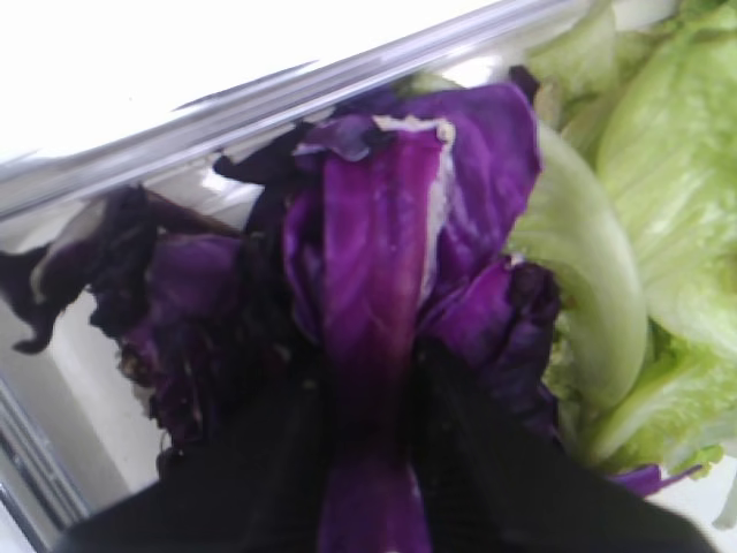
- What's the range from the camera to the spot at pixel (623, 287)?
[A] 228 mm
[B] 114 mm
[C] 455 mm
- [B]
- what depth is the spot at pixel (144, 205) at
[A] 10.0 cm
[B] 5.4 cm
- [A]
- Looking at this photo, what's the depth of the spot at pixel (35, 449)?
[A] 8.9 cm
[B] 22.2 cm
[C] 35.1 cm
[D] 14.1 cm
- [D]
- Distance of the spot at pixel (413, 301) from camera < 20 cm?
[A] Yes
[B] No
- [A]
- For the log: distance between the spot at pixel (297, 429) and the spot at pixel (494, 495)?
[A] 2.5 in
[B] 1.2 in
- [B]
